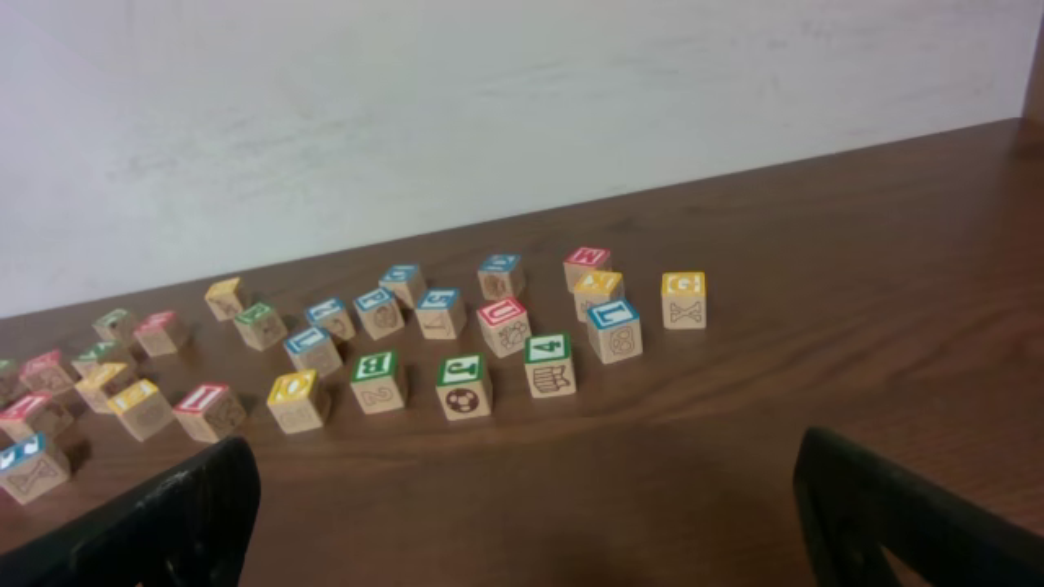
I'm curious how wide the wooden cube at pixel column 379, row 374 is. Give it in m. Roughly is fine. around 0.03 m
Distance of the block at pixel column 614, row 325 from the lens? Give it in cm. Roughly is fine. around 36 cm
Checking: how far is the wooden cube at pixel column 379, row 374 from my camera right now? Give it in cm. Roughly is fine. around 36 cm
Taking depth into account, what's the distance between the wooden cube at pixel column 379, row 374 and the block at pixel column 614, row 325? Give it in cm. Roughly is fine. around 16 cm
